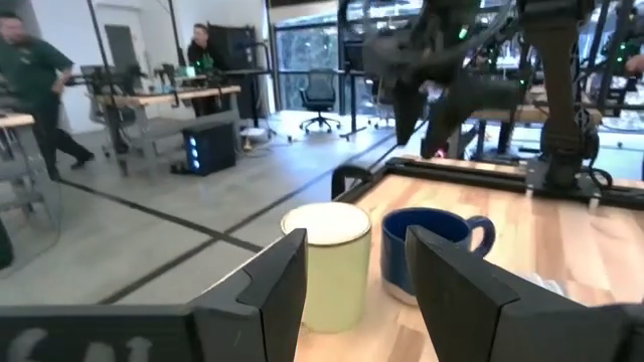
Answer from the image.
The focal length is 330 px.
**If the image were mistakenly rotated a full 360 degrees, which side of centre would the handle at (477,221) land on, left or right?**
right

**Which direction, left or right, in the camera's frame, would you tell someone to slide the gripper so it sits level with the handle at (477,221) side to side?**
right

